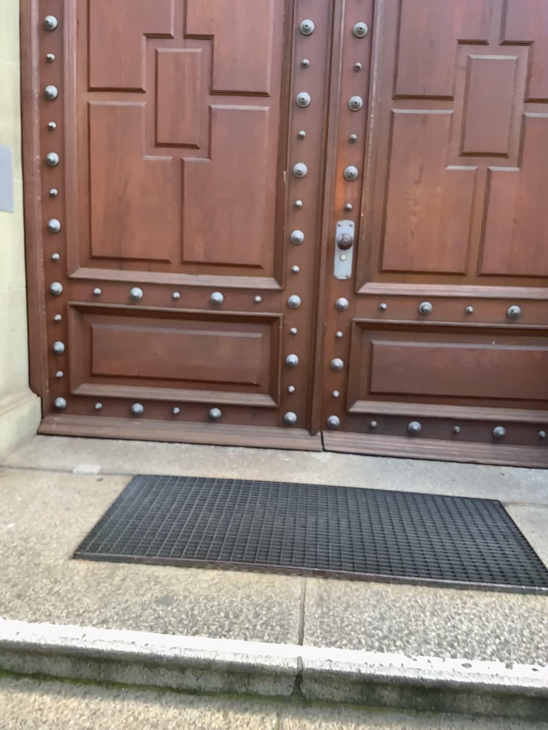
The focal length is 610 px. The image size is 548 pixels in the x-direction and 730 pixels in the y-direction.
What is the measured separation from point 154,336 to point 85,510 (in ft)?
3.44

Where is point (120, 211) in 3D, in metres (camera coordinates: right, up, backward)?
(-0.75, 0.71, -2.99)

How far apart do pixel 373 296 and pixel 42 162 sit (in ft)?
5.64

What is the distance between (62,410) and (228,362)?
3.02 ft

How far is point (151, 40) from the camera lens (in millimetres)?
2842

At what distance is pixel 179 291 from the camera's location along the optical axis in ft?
9.98

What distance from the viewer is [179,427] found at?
312 centimetres

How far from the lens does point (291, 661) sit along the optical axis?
1.60 metres

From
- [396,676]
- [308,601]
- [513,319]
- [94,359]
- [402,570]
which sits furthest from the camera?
[94,359]

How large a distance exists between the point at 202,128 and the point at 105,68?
53 centimetres

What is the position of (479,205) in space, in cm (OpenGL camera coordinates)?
(97, 71, -288)

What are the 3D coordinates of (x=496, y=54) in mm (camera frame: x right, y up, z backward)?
(997, 1351, -2740)

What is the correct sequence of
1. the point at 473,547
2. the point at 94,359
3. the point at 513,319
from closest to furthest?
1. the point at 473,547
2. the point at 513,319
3. the point at 94,359

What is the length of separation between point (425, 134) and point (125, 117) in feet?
4.63

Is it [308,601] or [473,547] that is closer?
[308,601]

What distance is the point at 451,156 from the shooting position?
285 centimetres

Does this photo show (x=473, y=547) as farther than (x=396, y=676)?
Yes

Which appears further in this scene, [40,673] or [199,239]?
[199,239]

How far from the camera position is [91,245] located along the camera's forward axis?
9.95 ft

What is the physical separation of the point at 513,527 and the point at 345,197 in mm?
1624

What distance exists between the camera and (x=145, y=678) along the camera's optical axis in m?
1.65

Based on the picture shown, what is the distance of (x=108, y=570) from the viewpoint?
191 centimetres

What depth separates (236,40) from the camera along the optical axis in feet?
9.25
